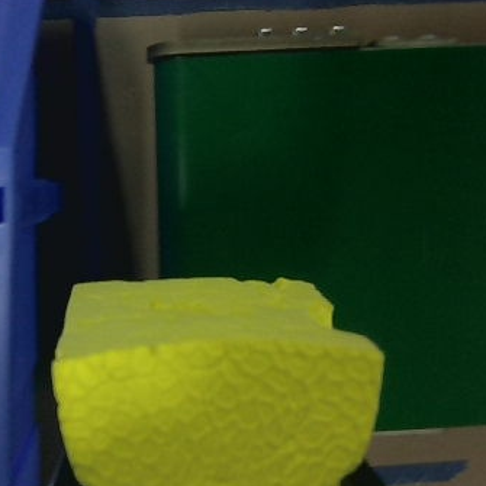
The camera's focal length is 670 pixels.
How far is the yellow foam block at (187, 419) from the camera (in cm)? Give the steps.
Actual span ≈ 6.0 cm
Endpoints: (60, 419), (373, 419)
Span in the image = 373 - 60 = 313 px
Distance from the camera = focal length · actual span / span in the image = 670 · 6.0 / 313 = 12.8 cm
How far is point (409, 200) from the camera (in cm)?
26.6
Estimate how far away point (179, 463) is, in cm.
12.8
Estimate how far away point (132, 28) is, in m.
0.330
